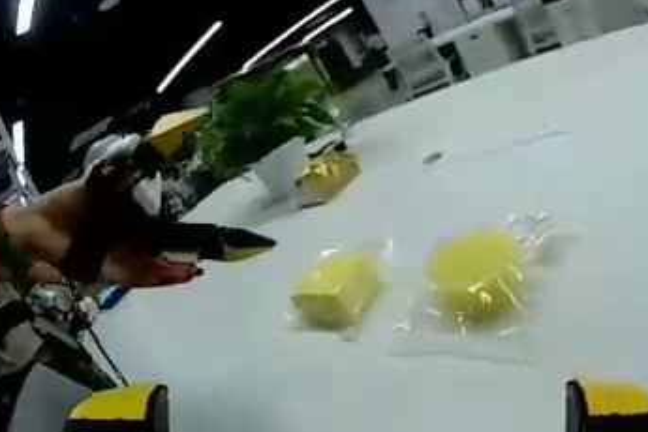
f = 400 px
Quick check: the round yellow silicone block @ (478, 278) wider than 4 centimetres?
Yep.
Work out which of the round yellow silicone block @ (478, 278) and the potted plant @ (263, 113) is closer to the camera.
round yellow silicone block
